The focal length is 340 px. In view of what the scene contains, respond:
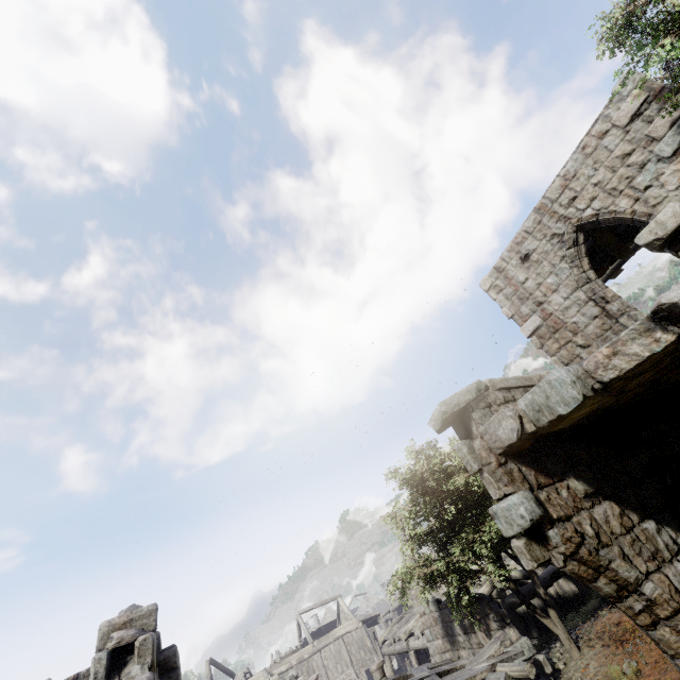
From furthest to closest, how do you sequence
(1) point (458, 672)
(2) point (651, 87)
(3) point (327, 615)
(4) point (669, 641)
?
(3) point (327, 615) → (1) point (458, 672) → (2) point (651, 87) → (4) point (669, 641)

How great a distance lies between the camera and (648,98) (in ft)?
24.1

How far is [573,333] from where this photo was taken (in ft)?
29.7

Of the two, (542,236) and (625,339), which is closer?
(625,339)

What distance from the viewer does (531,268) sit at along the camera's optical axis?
9.91 metres

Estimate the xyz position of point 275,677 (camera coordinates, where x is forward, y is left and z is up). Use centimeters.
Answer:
(2111, 399, -2094)

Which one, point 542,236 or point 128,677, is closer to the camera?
point 128,677

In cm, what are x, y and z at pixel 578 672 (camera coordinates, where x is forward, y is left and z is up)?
(971, -681, -948)

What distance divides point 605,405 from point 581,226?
598 cm

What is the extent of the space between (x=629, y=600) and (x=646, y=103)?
31.0ft

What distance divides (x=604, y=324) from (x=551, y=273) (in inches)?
74.6

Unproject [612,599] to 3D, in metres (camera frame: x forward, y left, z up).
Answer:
(3.95, -3.16, -3.01)

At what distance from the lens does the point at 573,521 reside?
14.0ft

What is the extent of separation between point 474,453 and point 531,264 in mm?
7304

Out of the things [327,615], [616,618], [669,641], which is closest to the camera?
[669,641]

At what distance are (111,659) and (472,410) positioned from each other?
6.08 metres

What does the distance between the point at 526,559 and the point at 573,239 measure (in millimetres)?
8045

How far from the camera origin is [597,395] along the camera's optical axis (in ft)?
12.9

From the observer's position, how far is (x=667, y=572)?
164 inches

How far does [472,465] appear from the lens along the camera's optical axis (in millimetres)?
4762

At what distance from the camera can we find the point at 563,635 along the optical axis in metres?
10.5

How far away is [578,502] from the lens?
4512 mm
